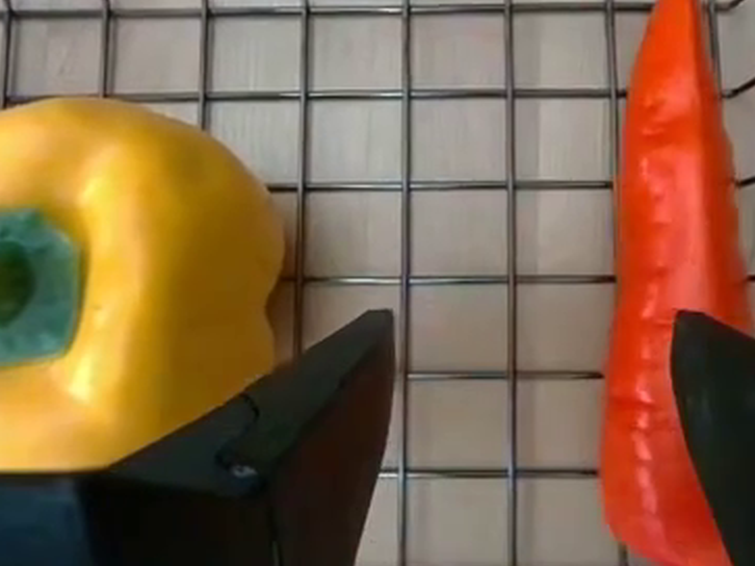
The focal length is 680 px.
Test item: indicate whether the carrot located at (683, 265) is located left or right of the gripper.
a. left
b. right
b. right

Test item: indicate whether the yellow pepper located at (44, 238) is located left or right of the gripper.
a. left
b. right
a. left

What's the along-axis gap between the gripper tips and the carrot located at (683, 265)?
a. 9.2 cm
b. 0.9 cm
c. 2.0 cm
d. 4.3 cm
d. 4.3 cm

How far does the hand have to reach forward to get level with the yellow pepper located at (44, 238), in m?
0.007 m.

